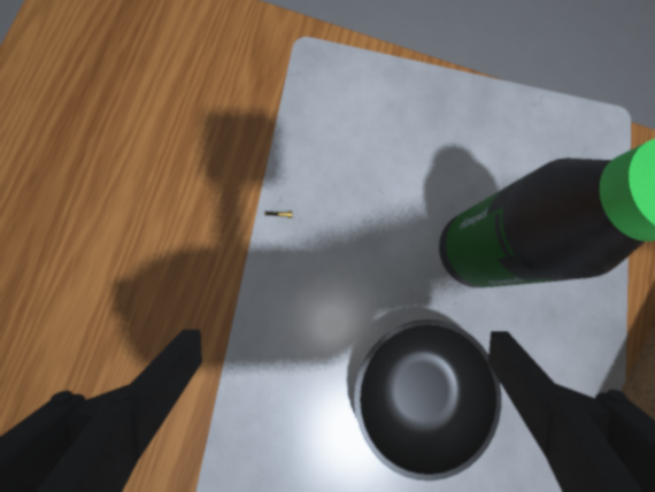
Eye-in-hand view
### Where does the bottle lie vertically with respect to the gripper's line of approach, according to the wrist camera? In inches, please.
2.0in up

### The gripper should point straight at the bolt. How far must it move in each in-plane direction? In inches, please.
1.6in to the left, then 1.2in up

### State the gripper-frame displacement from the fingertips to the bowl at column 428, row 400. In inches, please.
1.8in to the right, then 2.9in down, then 3.0in forward

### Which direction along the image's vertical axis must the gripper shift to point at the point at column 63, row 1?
up

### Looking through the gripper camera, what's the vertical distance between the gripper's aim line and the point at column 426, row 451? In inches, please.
3.8in down

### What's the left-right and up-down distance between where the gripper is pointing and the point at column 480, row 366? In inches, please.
3.0in to the right, then 2.1in down

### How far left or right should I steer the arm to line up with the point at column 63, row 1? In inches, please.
7.0in to the left

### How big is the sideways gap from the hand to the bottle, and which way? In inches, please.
3.2in to the right

